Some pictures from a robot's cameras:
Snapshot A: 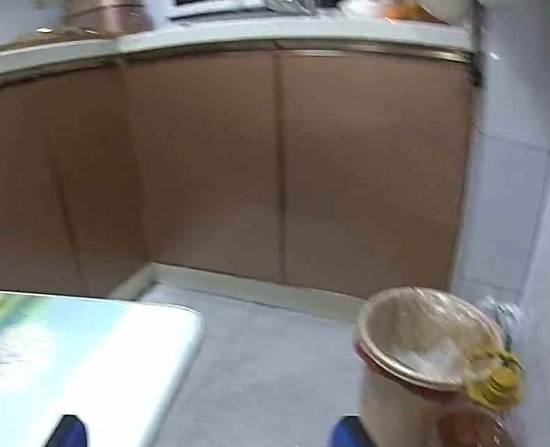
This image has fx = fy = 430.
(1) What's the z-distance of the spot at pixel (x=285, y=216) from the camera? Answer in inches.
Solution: Roughly 44 inches.
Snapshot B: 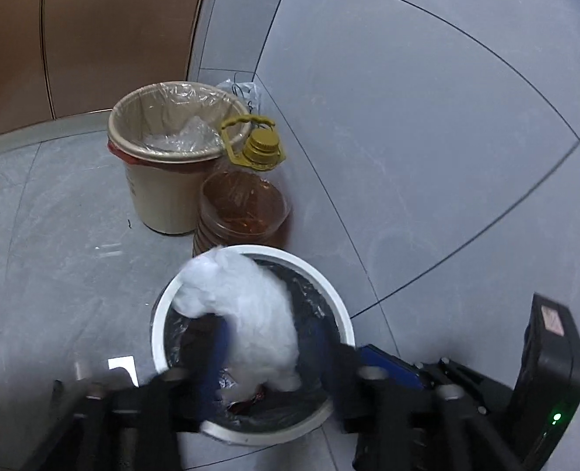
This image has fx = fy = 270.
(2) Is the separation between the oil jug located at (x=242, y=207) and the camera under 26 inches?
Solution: Yes
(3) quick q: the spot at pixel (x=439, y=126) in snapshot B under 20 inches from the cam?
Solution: Yes
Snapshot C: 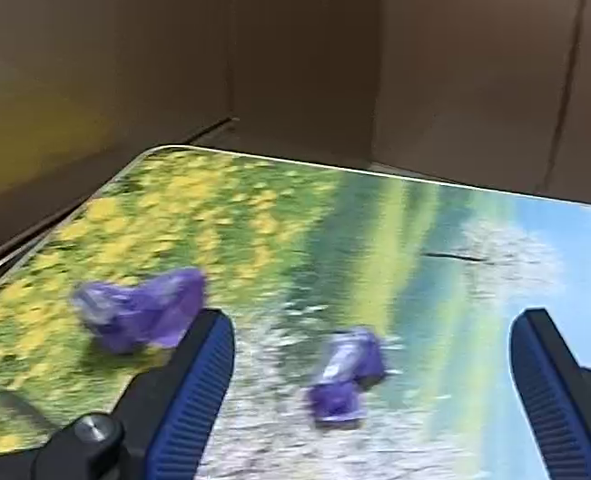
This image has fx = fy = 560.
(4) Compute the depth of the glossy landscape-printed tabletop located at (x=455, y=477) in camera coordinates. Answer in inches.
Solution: The depth is 11 inches.
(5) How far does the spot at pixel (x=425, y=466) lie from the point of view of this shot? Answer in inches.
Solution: That's 12 inches.
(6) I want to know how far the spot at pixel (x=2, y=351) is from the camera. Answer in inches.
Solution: It's about 14 inches away.
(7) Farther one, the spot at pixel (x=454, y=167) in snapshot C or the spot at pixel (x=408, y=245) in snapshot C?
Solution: The spot at pixel (x=454, y=167) in snapshot C lies farther out.
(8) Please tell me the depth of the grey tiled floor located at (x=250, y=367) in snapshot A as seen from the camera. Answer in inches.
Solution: Approximately 40 inches.
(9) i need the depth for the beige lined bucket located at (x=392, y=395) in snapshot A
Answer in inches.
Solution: 26 inches or so.
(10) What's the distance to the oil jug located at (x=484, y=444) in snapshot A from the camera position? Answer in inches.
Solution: Roughly 21 inches from the viewpoint.
